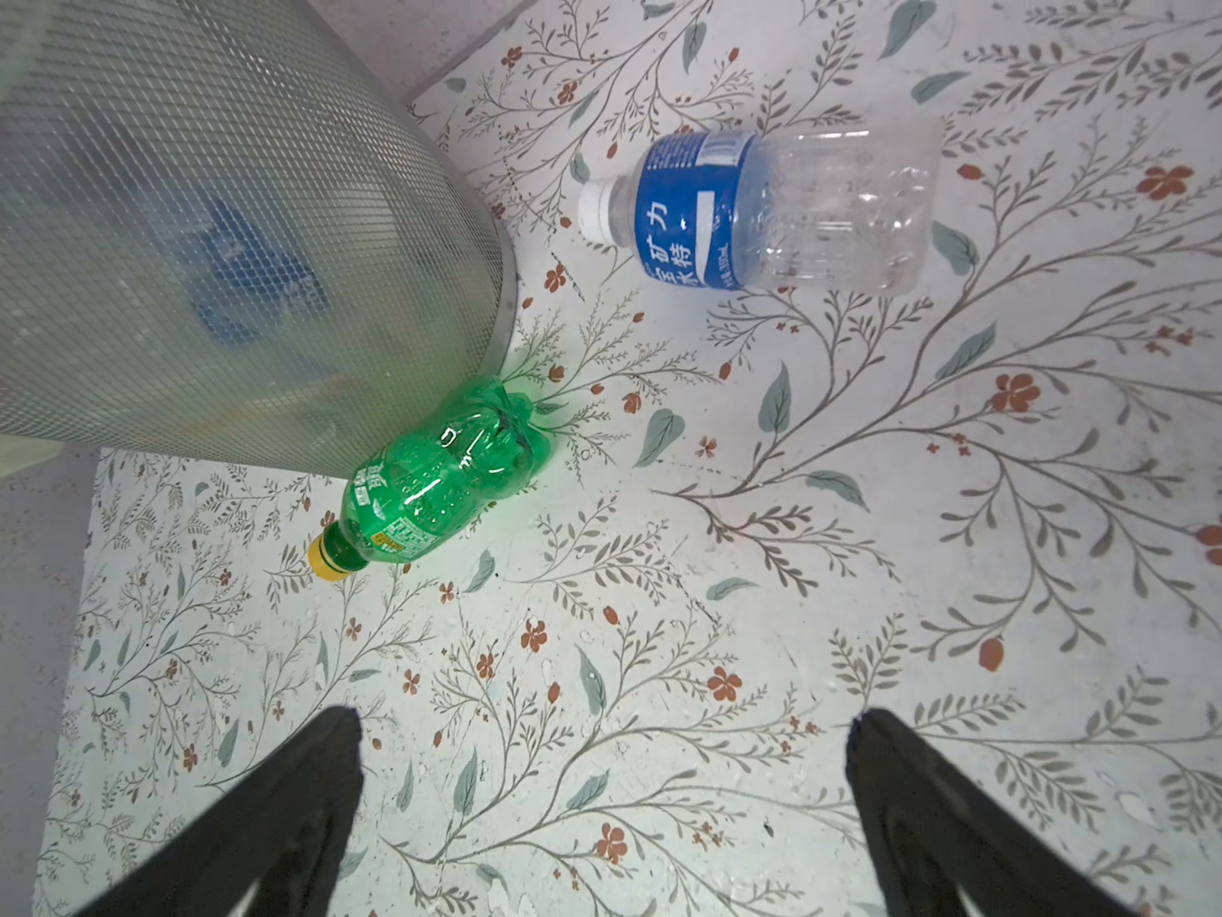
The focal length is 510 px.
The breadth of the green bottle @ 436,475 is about 2 in.
